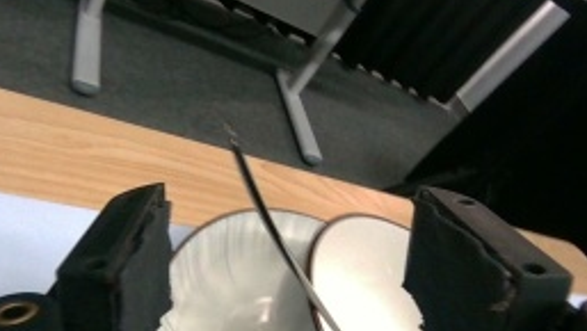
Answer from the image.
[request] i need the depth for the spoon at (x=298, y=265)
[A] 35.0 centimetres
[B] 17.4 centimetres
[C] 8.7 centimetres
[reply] B
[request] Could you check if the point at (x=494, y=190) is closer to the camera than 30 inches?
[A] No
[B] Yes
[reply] A
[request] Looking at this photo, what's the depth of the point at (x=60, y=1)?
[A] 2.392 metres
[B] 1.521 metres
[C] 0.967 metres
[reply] B
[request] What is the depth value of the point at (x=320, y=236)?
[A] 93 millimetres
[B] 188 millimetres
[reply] B
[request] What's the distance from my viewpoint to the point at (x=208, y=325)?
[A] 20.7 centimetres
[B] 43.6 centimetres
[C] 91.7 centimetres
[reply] A
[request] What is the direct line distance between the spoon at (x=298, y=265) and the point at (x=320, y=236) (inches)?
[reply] 0.7 inches.
